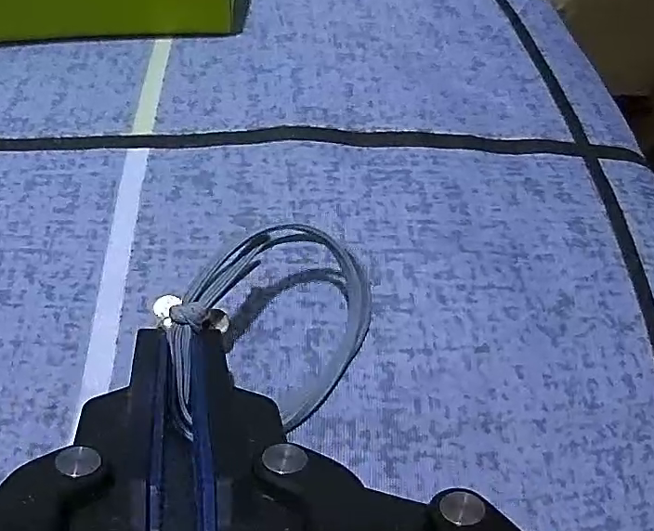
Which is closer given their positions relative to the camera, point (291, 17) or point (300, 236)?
point (300, 236)

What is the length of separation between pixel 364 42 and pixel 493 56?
55 mm

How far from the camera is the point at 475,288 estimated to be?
0.510 feet

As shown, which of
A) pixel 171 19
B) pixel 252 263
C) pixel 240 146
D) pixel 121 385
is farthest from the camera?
pixel 171 19

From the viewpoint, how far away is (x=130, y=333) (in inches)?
5.41

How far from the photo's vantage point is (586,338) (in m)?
0.15

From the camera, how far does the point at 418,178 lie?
0.18 metres

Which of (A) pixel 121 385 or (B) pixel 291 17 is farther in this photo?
(B) pixel 291 17

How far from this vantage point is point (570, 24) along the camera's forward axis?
1.726 feet

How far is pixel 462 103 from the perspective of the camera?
200 millimetres

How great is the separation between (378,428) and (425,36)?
16.2 centimetres

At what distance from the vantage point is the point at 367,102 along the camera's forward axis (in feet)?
0.64

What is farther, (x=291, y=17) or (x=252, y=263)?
(x=291, y=17)

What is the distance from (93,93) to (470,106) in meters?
0.14

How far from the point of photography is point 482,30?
23.1cm

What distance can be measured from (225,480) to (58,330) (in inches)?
3.06

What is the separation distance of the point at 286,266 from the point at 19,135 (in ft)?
0.34

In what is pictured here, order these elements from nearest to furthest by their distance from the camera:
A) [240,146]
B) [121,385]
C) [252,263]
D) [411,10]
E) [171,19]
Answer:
[121,385]
[252,263]
[240,146]
[171,19]
[411,10]

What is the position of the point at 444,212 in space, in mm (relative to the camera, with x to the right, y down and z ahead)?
(36, -15, 169)

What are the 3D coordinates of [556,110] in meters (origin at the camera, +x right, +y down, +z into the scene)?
(0.092, -0.056, 0.204)

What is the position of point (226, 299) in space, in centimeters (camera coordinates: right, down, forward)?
(-2.6, 0.9, 14.5)

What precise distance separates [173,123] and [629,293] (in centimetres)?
15.8

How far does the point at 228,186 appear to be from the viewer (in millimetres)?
167
